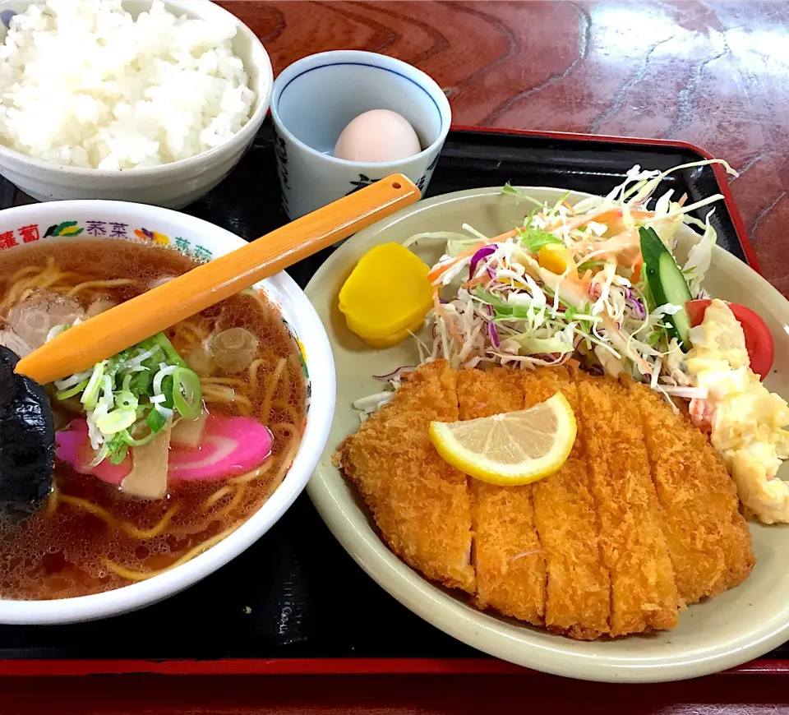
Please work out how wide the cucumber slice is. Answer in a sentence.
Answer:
The real-world width of the cucumber slice is close to 0.7 inches.
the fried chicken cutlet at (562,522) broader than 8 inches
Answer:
No.
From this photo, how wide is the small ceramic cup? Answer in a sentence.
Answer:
For the small ceramic cup, the width is 3.2 inches.
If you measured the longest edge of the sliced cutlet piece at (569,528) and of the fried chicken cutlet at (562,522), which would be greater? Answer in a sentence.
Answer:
Setting the sliced cutlet piece at (569,528) against the fried chicken cutlet at (562,522), the bigger one is the fried chicken cutlet.
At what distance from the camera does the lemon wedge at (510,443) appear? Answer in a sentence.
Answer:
The camera's distance to the lemon wedge at (510,443) comes out to 15.9 inches.
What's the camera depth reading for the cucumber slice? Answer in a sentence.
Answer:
The camera sees the cucumber slice at a depth of 18.3 inches.
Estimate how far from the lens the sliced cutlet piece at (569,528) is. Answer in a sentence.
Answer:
The distance between the lens and the sliced cutlet piece at (569,528) is 15.5 inches.
